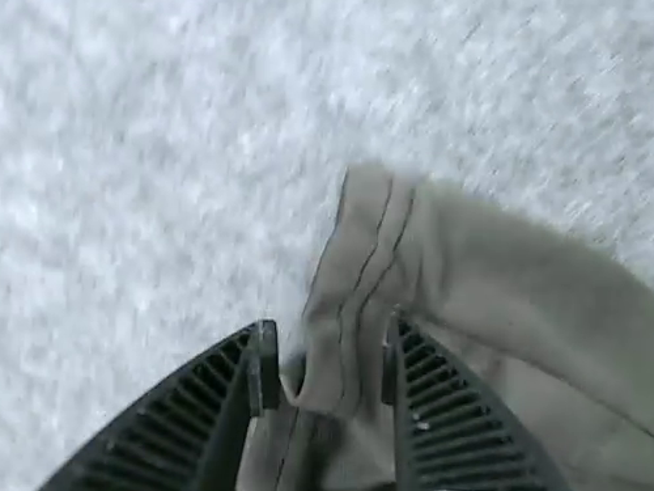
How far from the camera would you say the spot at pixel (x=165, y=145) is? No need to be exact. Tell me briefly.

Roughly 16 centimetres.

i need the depth for the spot at pixel (x=432, y=195)
No need to be exact. Tell me briefly.

Its depth is about 16 centimetres.

Is it the case that the spot at pixel (x=629, y=185) is closer to the camera than the spot at pixel (x=219, y=407)? Write 1 for yes and 0 for no.

0

The spot at pixel (x=489, y=257) — depth? No need to be exact. Tell me briefly.

16 centimetres or so.

What's the z-distance of the spot at pixel (x=506, y=12) from the camera? No need to be exact. Tell me briefly.

I'd estimate 16 centimetres.

